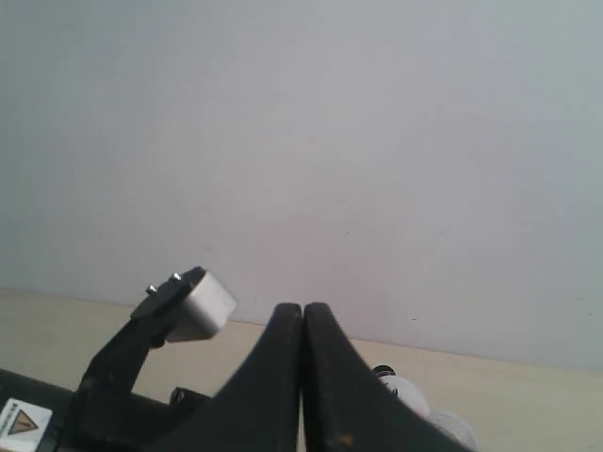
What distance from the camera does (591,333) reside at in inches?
23.01

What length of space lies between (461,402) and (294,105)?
428mm

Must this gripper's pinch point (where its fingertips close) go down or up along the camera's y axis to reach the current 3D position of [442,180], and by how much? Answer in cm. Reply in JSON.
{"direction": "up", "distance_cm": 6.9}

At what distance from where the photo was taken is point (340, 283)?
2.265 feet

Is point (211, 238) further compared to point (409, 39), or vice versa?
point (211, 238)

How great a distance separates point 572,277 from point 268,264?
41.3cm

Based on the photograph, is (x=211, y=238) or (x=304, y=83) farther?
(x=211, y=238)

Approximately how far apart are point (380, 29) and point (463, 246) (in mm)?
295

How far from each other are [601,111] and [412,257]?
278 millimetres

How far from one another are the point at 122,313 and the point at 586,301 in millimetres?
708

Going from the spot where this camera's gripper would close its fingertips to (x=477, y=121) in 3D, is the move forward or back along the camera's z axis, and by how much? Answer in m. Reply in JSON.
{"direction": "forward", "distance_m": 0.441}

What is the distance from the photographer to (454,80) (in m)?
0.56

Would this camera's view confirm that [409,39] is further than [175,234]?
No

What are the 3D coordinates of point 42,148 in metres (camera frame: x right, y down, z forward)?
(-0.451, -0.104, 0.823)

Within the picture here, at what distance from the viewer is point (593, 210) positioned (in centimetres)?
54.5

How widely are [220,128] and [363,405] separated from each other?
2.120 feet

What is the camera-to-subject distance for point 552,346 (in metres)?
0.61

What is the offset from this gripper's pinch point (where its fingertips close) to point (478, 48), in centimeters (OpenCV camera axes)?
(20.4, -21.7, 41.9)

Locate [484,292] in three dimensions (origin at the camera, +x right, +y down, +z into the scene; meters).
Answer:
(0.244, 0.112, 0.617)

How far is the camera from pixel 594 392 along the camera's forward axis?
56.1 cm

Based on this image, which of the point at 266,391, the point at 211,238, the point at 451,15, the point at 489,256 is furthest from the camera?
the point at 211,238

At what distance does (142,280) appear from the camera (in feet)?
2.72

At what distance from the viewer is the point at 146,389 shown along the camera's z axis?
0.61m

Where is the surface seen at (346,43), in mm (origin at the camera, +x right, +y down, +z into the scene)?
(59, -207, 590)

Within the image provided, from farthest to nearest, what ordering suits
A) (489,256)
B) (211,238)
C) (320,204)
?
(211,238), (320,204), (489,256)

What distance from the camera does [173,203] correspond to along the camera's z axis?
758 millimetres

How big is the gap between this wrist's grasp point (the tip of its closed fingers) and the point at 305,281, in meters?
0.60
